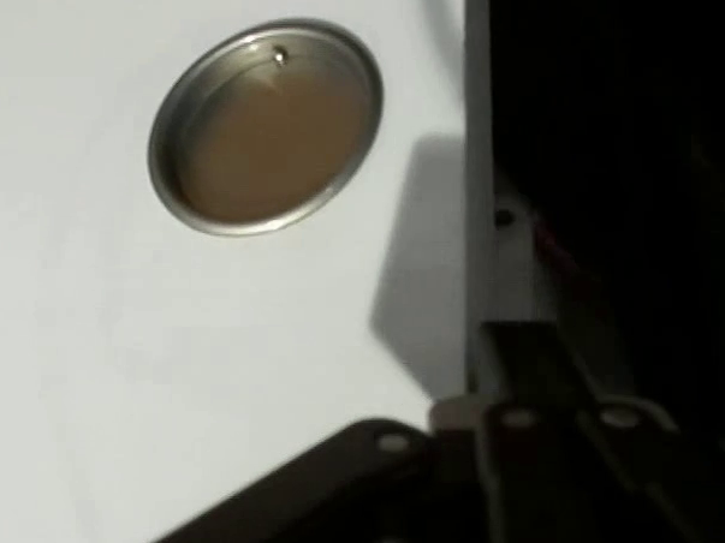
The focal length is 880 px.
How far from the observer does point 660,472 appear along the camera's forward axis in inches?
4.29

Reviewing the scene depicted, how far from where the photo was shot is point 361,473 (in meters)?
0.111

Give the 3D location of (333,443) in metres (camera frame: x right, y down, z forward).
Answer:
(-0.004, 0.023, 0.119)

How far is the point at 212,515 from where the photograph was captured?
0.337ft

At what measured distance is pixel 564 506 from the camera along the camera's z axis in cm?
9.9

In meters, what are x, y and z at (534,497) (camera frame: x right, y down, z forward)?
(0.020, 0.026, 0.100)

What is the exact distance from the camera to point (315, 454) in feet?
0.383

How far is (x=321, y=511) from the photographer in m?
0.104

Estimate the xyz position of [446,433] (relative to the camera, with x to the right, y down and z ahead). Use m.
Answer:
(0.013, 0.024, 0.133)

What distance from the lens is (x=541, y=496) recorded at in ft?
0.330

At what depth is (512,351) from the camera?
0.152 m

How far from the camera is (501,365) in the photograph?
0.147 m
